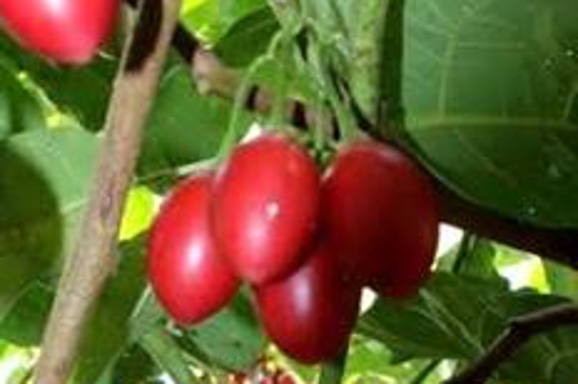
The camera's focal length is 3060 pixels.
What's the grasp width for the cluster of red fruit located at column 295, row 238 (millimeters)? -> 110 mm
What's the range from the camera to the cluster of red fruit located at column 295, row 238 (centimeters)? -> 108.9 cm
